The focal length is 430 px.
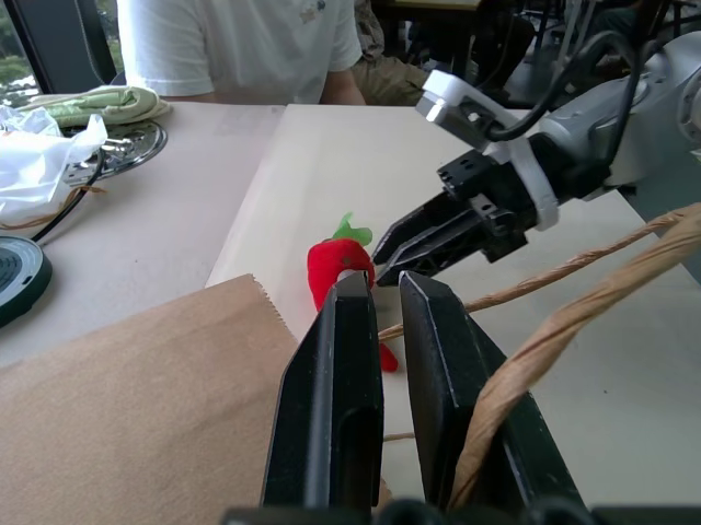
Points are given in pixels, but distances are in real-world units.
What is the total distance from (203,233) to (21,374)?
23.9 cm

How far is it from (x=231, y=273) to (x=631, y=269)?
30.6 cm

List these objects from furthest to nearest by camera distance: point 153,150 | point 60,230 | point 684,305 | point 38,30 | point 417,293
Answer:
1. point 38,30
2. point 153,150
3. point 60,230
4. point 684,305
5. point 417,293

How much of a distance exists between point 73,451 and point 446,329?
0.426ft

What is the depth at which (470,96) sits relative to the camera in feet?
0.77

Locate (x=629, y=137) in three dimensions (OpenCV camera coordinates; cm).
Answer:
(15.9, -7.4, 24.3)

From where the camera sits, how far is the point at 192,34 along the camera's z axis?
0.68 m

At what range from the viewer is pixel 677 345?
283 mm

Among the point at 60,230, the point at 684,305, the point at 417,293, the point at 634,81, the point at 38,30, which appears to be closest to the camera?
the point at 417,293

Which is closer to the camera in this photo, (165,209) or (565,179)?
(565,179)

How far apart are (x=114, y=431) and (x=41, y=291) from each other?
0.24 m

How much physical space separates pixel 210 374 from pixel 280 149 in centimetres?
40.8

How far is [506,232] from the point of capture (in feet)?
0.83

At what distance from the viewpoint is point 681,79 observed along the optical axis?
9.00 inches

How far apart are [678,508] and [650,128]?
25.1 centimetres

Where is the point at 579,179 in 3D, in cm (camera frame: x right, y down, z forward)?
(13.7, -5.2, 25.6)

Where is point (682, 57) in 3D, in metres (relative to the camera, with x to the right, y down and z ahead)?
(0.181, -0.114, 0.232)

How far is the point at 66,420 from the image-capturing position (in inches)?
5.61

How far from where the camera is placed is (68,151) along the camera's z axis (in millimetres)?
411

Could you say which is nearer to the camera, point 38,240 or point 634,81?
point 634,81

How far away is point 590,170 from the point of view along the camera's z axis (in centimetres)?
25.4

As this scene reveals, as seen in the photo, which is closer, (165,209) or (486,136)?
(486,136)

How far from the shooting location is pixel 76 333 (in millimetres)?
291
